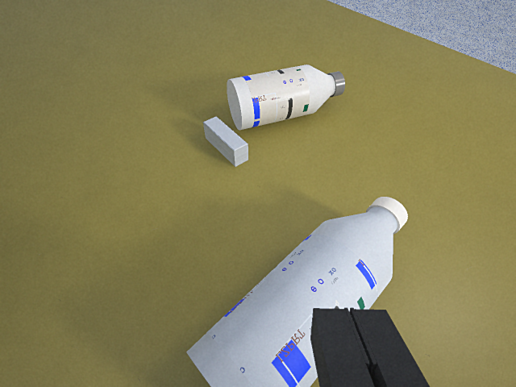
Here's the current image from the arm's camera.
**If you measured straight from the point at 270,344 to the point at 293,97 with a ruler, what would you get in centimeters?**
27 cm

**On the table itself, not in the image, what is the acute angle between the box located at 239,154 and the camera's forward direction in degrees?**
38 deg

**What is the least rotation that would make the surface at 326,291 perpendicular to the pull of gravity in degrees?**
14 deg

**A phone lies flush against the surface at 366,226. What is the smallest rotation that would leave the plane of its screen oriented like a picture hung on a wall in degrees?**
63 deg

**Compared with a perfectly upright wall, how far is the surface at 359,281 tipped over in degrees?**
56 deg

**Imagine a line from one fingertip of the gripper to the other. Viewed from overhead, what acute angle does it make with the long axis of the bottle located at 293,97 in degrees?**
22 deg

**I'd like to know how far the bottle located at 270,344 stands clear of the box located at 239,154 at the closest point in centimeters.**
13 cm

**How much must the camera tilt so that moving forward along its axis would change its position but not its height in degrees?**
50 deg

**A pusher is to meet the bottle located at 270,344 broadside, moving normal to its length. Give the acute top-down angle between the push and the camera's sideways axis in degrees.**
45 deg

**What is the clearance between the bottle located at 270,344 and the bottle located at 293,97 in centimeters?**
15 cm

